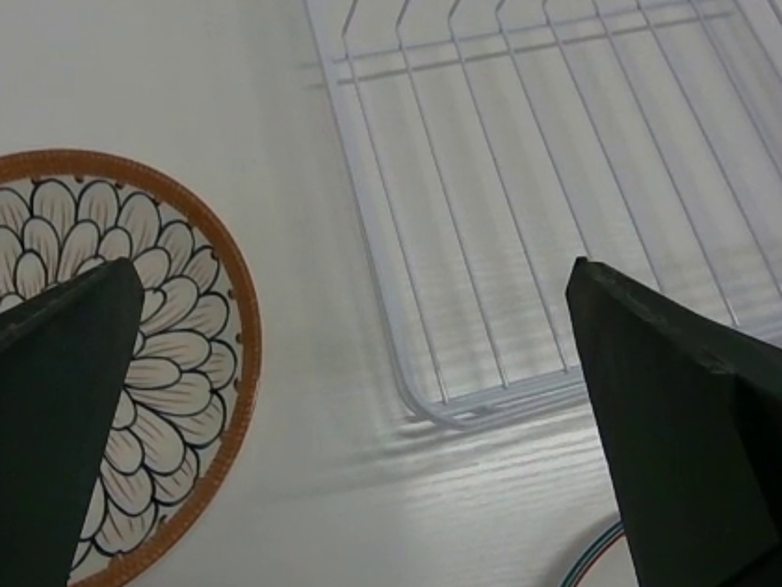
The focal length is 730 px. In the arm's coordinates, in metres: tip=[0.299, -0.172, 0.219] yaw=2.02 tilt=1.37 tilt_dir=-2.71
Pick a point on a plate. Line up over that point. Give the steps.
Plate: pixel (10, 225)
Where the gripper would land: (326, 448)
Gap right in the image ~ -0.161 m
Gap up in the image ~ 0.101 m
Image right, in the arm's axes = (cos(yaw), sin(yaw)) = (cos(2.02), sin(2.02)) = (-0.434, 0.901)
Image up, in the arm's axes = (-sin(yaw), cos(yaw)) = (-0.901, -0.434)
Move = gap right * image right + gap up * image up = -0.161 * (-0.434, 0.901) + 0.101 * (-0.901, -0.434) = (-0.021, -0.189) m
New position = tip + move = (0.299, -0.172) + (-0.021, -0.189) = (0.278, -0.361) m
Length of the move = sqrt((-0.021)**2 + (-0.189)**2) = 0.190 m
Lined up to begin with (within 0.02 m)? 0.190 >= 0.02, so no
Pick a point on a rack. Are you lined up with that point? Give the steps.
Rack: pixel (584, 34)
Where the gripper would land: (326, 448)
Gap right in the image ~ 0.153 m
Gap up in the image ~ 0.246 m
Image right, in the arm's axes = (cos(yaw), sin(yaw)) = (cos(2.02), sin(2.02)) = (-0.434, 0.901)
Image up, in the arm's axes = (-sin(yaw), cos(yaw)) = (-0.901, -0.434)
Move = gap right * image right + gap up * image up = 0.153 * (-0.434, 0.901) + 0.246 * (-0.901, -0.434) = (-0.288, 0.031) m
New position = tip + move = (0.299, -0.172) + (-0.288, 0.031) = (0.011, -0.141) m
Length of the move = sqrt((-0.288)**2 + 0.031**2) = 0.290 m
Lined up (within 0.02 m)? 0.290 >= 0.02, so no
